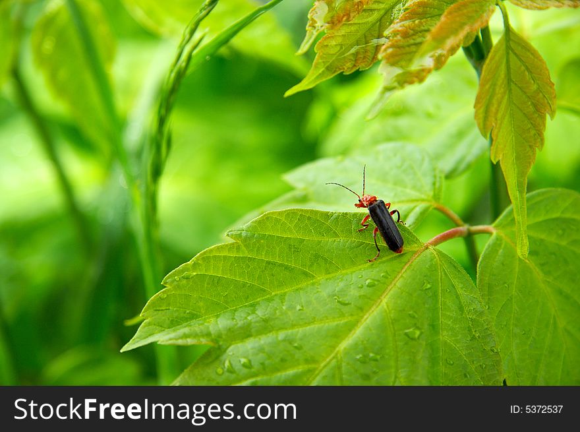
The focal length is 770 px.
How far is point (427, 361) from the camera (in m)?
0.14
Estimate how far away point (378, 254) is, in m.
0.15
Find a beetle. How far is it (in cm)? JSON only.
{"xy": [379, 219], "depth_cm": 15.3}
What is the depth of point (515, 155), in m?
0.14
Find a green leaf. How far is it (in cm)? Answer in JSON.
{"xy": [323, 309], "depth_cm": 14.4}
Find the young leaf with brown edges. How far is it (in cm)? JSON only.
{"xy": [515, 115], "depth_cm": 14.2}
